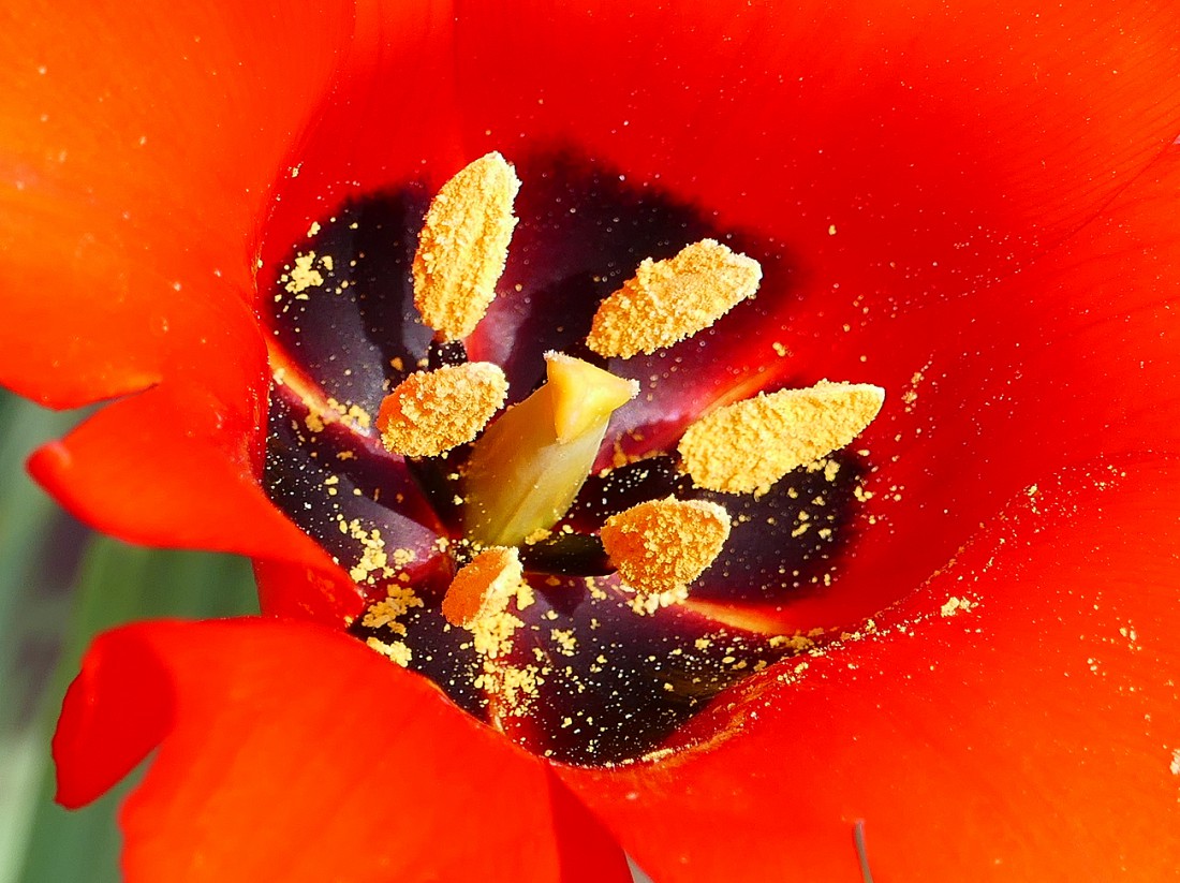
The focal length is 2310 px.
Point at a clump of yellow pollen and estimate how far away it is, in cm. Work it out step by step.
Pixel: (775, 435)
Edges: (682, 466), (883, 397)
Apparent span = sqrt((883 - 682)^2 + (466 - 397)^2) = 213 px
Real span: about 1.4 cm
Depth = focal length * real span / apparent span = 2310 * 1.4 / 213 = 15.2 cm
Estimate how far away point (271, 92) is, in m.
0.13
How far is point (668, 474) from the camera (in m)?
0.16
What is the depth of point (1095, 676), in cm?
12.6
